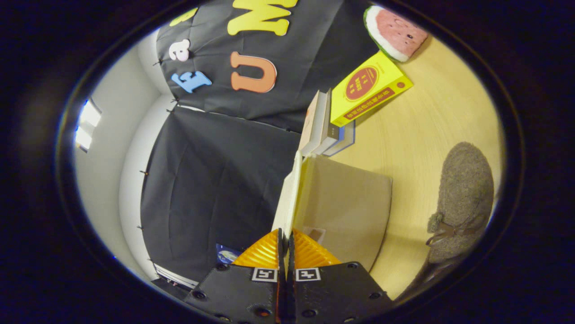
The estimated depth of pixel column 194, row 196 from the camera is 96.7 cm.
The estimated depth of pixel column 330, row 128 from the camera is 42.4 cm.
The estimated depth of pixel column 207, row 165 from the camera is 102.7 cm.
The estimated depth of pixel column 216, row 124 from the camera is 106.7 cm.
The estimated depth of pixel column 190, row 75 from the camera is 65.7 cm.
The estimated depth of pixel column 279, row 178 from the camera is 102.2 cm.
